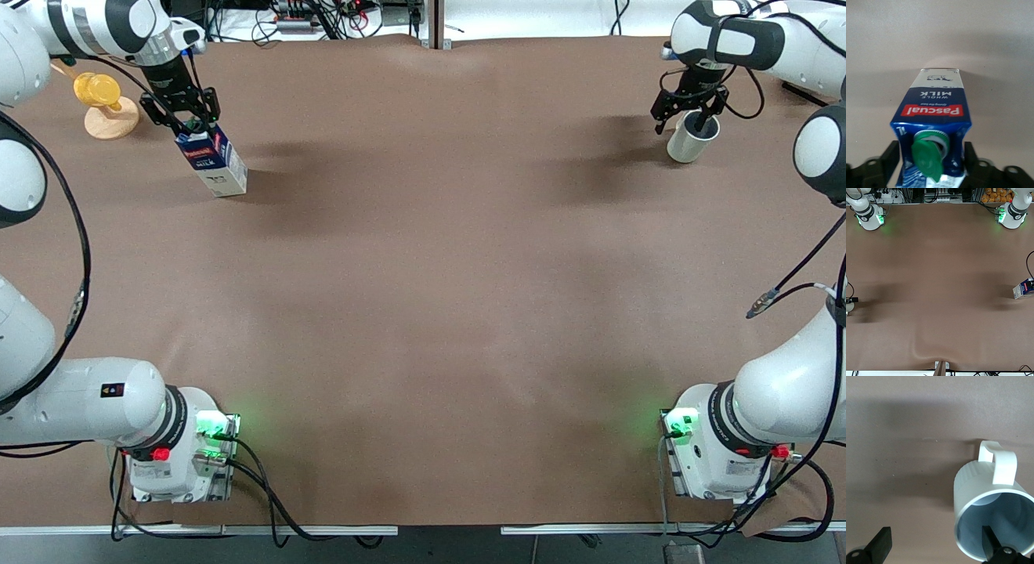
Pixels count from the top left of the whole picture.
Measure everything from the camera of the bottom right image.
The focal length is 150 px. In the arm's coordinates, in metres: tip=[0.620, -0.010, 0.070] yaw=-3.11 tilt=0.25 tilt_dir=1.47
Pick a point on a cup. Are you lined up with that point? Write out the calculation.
Cup: pixel (978, 491)
Going straight down, the gripper lands at: (941, 493)
Error right in the picture ≈ 0.039 m
Error up in the picture ≈ 0.050 m
Picture right, in the arm's axes = (cos(yaw), sin(yaw)) = (cos(-3.11), sin(-3.11)) = (-1.000, -0.032)
Picture up, in the arm's axes = (-sin(yaw), cos(yaw)) = (0.032, -1.000)
Move = error right * picture right + error up * picture up = 0.039 * (-1.000, -0.032) + 0.050 * (0.032, -1.000) = (-0.037, -0.051) m
Target = tip + move = (0.620, -0.010) + (-0.037, -0.051) = (0.583, -0.061) m
Distance to move = sqrt((-0.037)^2 + (-0.051)^2) = 0.063 m
Lined up (within 0.02 m)? 0.063 >= 0.02, so no
